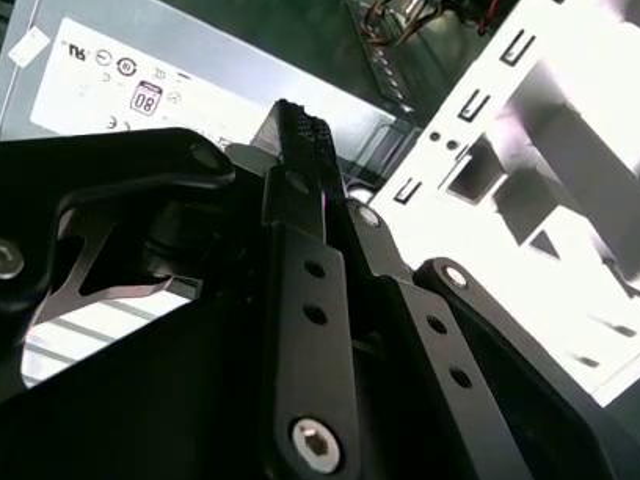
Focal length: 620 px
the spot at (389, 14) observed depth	32.0 cm
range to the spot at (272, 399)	6.7 cm
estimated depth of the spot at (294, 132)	14.4 cm
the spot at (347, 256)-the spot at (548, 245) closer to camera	the spot at (347, 256)
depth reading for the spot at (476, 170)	39.1 cm
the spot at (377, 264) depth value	11.1 cm
